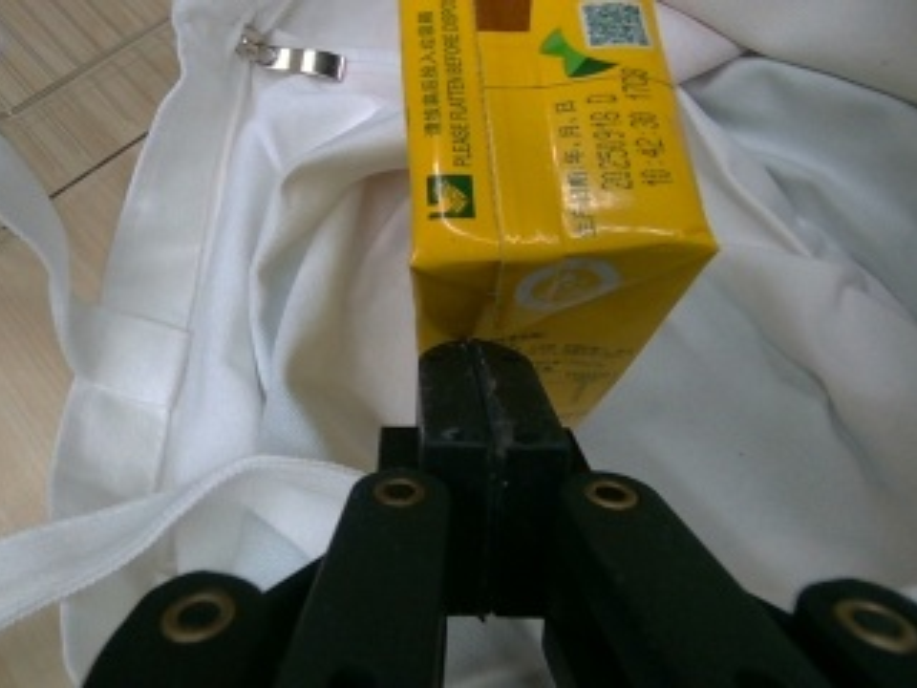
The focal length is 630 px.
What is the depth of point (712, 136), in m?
0.18
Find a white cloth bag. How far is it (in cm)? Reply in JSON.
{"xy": [806, 388], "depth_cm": 17.1}
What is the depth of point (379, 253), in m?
0.19
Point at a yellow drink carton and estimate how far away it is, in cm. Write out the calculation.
Position in the image: (551, 159)
Edges: (414, 217), (700, 203)
Size in pixels = √((700 − 414)² + (217 − 203)²) = 286 px
Real size ≈ 4.0 cm
Distance = focal length × real size / size in pixels = 630 × 4.0 / 286 = 8.8 cm
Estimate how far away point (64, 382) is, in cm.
19.0
